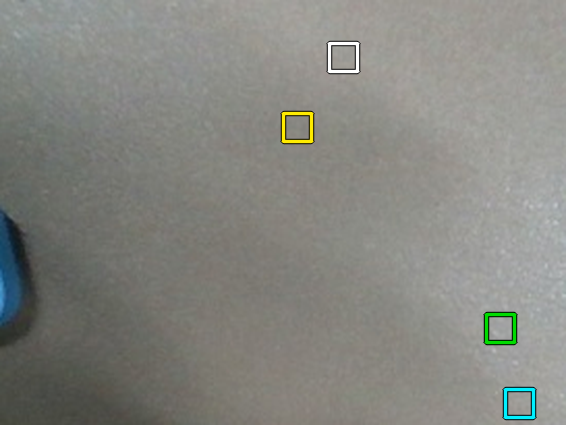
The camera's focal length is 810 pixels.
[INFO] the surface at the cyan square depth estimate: 14.6 centimetres
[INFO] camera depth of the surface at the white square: 15.1 centimetres
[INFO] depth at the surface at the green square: 14.7 centimetres
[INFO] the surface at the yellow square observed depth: 15.2 centimetres
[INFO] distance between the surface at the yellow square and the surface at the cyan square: 6.7 centimetres
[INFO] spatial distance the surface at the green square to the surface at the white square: 5.8 centimetres
